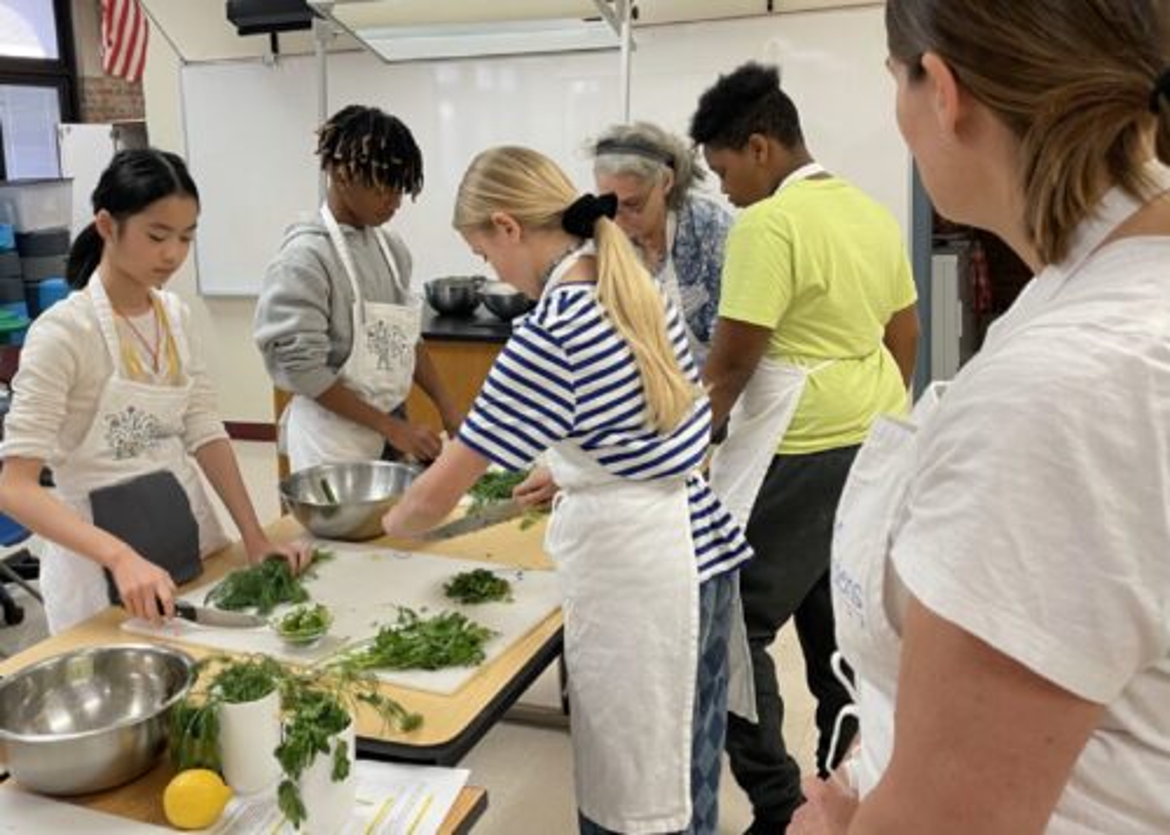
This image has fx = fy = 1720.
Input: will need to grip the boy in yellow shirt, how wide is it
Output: Just about 1.2 ft.
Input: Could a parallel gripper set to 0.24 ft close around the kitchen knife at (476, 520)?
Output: yes
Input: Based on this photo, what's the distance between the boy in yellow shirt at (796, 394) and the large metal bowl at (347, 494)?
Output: Best guess: 3.0 ft.
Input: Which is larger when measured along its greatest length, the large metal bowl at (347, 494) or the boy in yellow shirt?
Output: That's the boy in yellow shirt.
